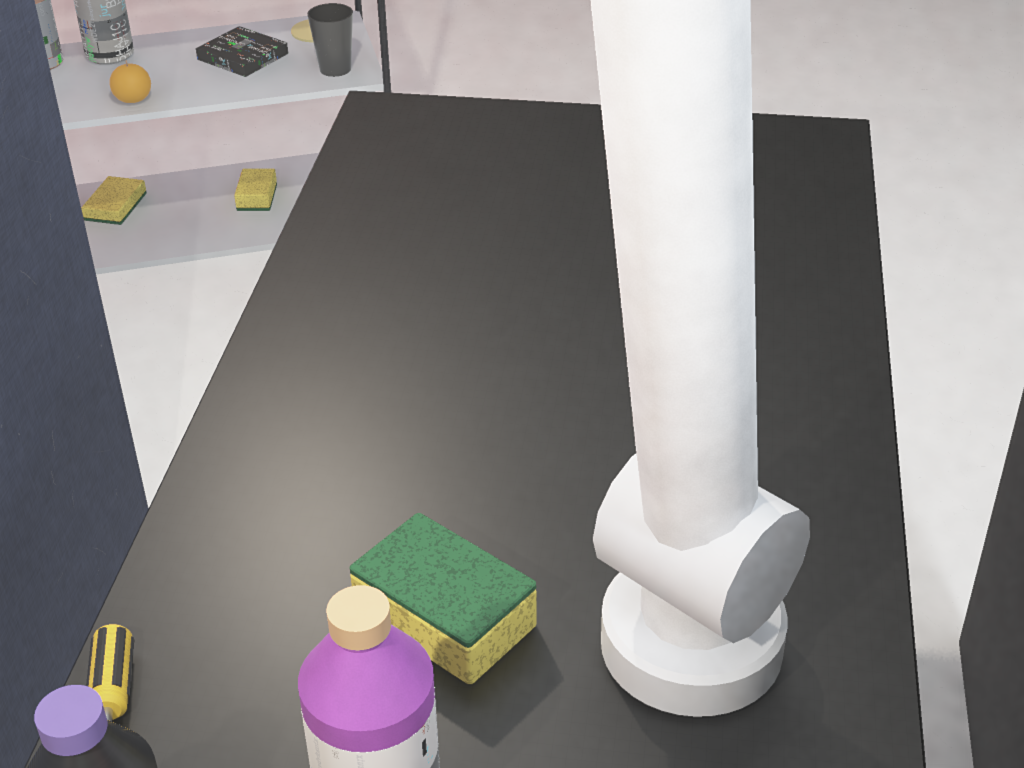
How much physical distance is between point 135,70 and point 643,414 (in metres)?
1.791

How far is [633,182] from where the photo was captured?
64.2 centimetres

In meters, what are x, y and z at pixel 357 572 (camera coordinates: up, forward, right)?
(-0.114, 0.912, -0.094)

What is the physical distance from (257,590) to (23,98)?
2.410ft

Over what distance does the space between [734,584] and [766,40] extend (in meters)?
2.528

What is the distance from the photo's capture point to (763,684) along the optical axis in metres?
0.871

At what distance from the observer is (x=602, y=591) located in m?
0.949

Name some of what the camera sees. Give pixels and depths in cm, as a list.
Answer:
- sponge [449, 595]: 89.5 cm

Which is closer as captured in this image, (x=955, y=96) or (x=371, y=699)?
(x=371, y=699)

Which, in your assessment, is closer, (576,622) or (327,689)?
(327,689)

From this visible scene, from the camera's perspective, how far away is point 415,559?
91.9 cm

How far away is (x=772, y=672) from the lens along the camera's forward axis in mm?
874

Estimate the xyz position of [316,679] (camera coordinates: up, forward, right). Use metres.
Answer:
(-0.144, 0.733, -0.095)

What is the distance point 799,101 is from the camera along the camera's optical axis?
2942 millimetres

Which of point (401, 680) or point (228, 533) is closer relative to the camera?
point (401, 680)

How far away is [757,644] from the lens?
34.14 inches

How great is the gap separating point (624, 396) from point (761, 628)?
269 millimetres

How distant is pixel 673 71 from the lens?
1.946ft
